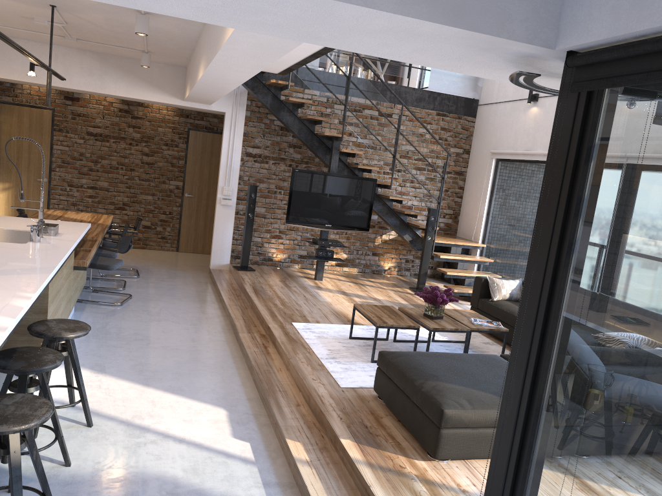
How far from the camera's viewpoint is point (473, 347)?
18.9 feet

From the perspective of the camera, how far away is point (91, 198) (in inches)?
370

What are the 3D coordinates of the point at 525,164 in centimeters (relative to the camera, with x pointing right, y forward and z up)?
(271, 800, 129)

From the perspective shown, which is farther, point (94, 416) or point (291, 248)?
point (291, 248)

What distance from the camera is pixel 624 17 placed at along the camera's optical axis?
1.52 m

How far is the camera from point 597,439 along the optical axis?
1.72 meters

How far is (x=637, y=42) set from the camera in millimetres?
1516

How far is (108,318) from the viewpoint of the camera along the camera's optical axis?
5.81 meters

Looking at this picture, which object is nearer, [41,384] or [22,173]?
[41,384]

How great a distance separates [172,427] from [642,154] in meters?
3.18

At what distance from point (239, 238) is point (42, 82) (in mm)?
3248

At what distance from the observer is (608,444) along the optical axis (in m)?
1.68

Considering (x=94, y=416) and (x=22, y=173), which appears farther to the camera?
(x=22, y=173)

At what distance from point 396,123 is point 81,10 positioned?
13.7ft

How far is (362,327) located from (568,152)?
422cm

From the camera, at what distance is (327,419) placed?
3.70 metres

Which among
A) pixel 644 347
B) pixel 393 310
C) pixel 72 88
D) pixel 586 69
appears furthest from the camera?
pixel 72 88

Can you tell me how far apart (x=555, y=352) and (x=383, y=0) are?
124cm

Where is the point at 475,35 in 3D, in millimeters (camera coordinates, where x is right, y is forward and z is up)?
(436, 1729, 669)

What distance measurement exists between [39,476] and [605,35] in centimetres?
278

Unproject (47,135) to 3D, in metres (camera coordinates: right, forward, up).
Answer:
(-4.46, 9.03, 1.91)

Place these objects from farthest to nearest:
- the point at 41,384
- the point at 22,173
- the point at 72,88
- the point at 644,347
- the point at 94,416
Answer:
the point at 22,173
the point at 72,88
the point at 94,416
the point at 41,384
the point at 644,347

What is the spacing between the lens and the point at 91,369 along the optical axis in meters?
4.50
